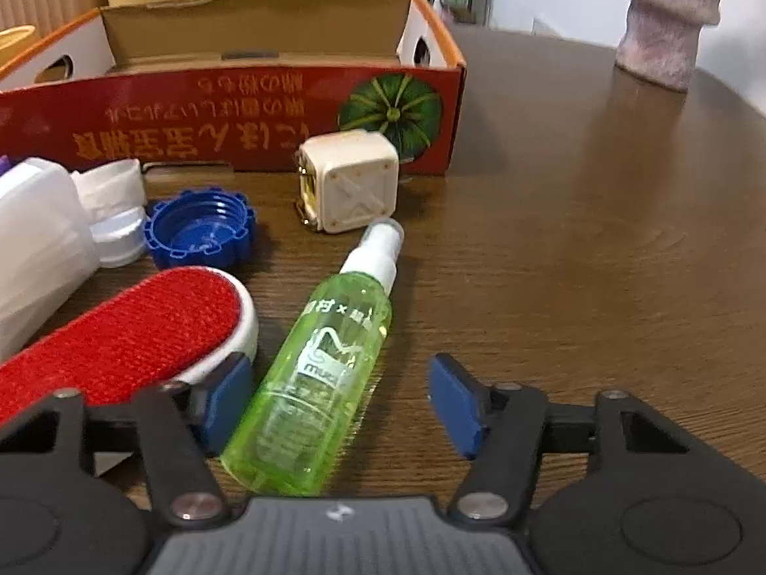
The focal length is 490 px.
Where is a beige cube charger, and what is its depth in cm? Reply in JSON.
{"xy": [349, 173], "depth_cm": 22.9}
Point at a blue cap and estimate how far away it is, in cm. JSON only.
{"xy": [203, 226], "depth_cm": 24.1}
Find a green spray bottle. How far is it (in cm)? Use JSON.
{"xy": [283, 447], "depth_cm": 12.4}
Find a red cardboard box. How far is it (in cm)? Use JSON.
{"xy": [233, 78], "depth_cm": 24.8}
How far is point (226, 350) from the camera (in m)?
0.161
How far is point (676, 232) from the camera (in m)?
0.255
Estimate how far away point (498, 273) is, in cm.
22.8
